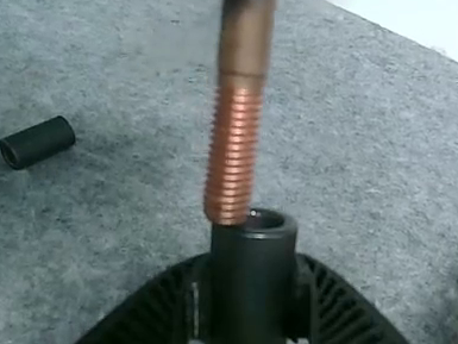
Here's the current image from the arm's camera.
(1) I'm about to grab the loose black sleeve. How wide is it, in cm?
Solution: 2
(2) Checking: how far is the loose black sleeve from my camera right now, in cm?
Solution: 28
